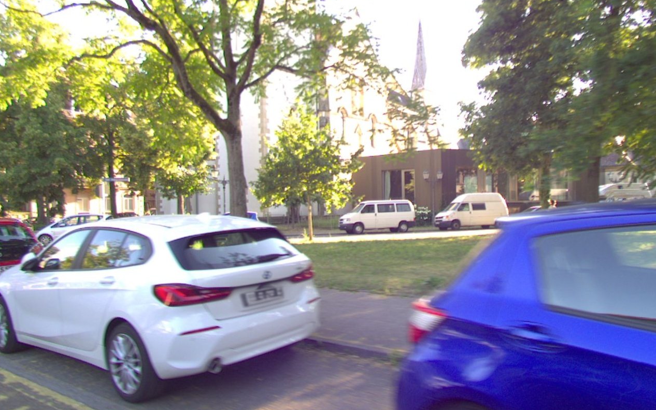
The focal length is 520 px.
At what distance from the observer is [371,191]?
138ft

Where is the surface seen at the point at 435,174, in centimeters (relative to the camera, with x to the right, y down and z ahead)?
(800, -221, 3793)

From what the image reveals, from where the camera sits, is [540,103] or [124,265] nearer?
[124,265]

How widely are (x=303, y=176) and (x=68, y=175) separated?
17297 millimetres

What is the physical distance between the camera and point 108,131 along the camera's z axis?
173ft

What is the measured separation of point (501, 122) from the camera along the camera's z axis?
18.6 metres

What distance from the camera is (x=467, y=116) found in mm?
27967

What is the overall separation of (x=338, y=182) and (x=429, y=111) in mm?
9653

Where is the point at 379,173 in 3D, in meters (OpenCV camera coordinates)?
(4.18, -2.45, 41.39)

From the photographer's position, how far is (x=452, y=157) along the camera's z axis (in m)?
37.9

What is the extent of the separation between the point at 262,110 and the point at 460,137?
59.1ft

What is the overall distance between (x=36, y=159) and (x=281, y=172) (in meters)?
16.8

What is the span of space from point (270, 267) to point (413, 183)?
44.1 meters

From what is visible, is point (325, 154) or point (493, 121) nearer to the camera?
point (493, 121)

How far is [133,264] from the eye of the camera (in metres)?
4.39

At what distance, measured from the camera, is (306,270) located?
4871mm

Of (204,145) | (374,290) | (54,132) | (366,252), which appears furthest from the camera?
(54,132)

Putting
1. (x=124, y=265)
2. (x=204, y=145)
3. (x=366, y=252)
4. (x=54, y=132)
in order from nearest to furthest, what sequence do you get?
(x=124, y=265), (x=366, y=252), (x=204, y=145), (x=54, y=132)

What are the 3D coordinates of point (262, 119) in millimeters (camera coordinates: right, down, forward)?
(-4900, -6280, 40148)

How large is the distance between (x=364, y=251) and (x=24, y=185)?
2505 centimetres

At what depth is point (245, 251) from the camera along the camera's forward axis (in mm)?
4536

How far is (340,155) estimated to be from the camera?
76.9ft

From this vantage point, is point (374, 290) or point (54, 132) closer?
point (374, 290)
